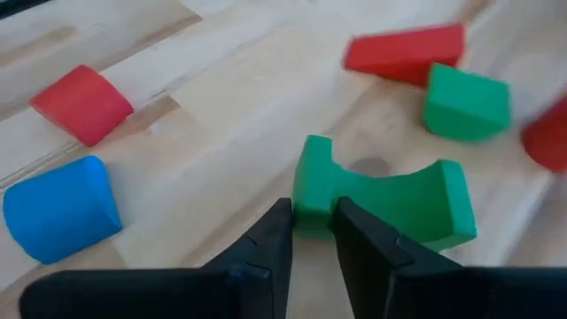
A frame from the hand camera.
How wide does the rounded green block at x=467, y=113 measure?
[1] 0.121 metres
[2] 0.069 metres
[3] 0.213 metres
[4] 0.039 metres
Answer: 4
What's the depth of the rounded green block at x=467, y=113 in this frame?
[1] 0.137 metres
[2] 0.080 metres
Answer: 1
The red block at x=81, y=103 to the rounded green block at x=467, y=113, how far?
[1] 0.187 metres
[2] 0.091 metres
Answer: 1
Between the green arch block at x=420, y=200 and the blue block at x=62, y=217, what's the distance?
[1] 0.408 metres
[2] 0.139 metres
[3] 0.239 metres
[4] 0.081 metres
Answer: 2
